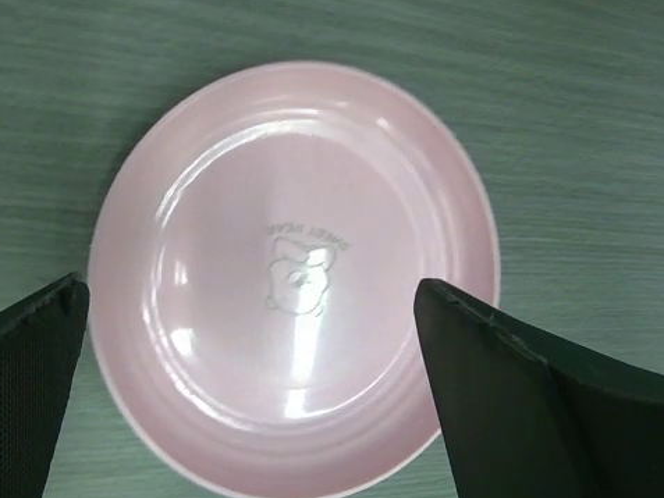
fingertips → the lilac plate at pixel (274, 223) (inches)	4.4
